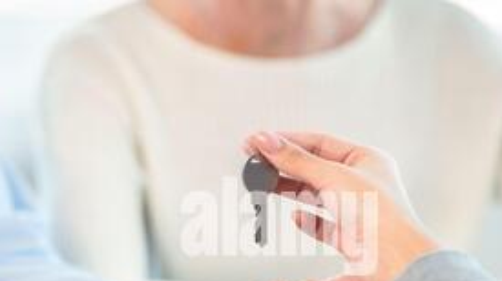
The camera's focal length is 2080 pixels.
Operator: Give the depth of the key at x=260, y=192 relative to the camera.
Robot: 1.35 meters
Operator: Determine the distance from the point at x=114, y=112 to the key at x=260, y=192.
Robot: 0.41 meters
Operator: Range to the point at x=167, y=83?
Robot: 1.73 meters
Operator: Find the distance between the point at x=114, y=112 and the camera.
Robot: 1.74 meters
